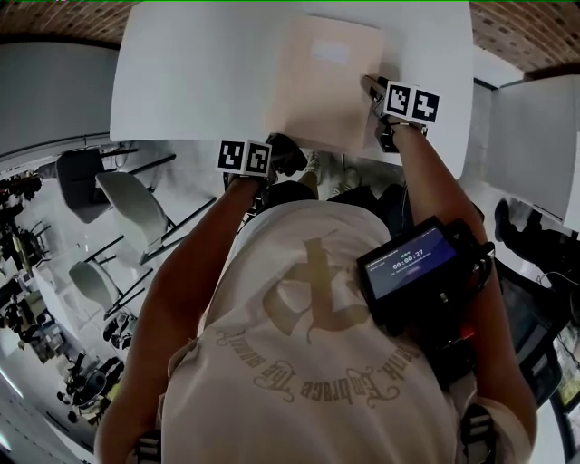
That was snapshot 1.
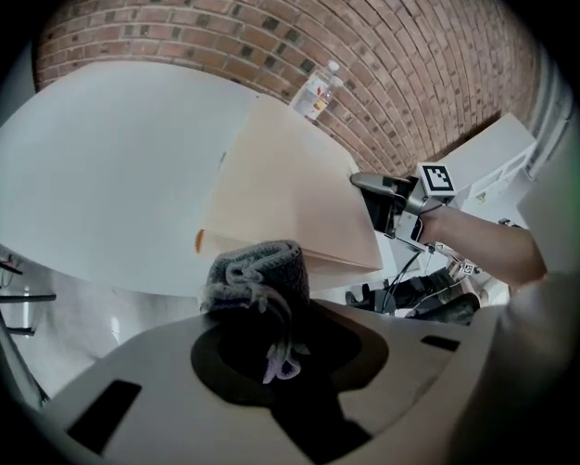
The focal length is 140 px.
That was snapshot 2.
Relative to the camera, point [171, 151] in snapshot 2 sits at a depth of fourteen centimetres.
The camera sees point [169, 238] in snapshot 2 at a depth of twelve centimetres.
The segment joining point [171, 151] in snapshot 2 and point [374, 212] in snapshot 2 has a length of thirty-seven centimetres.
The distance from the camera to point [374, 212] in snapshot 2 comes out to twenty-six centimetres.
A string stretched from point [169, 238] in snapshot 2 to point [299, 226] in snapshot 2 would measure thirteen centimetres.
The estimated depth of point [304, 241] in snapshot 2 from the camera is eleven centimetres.
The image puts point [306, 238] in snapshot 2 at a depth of eleven centimetres.
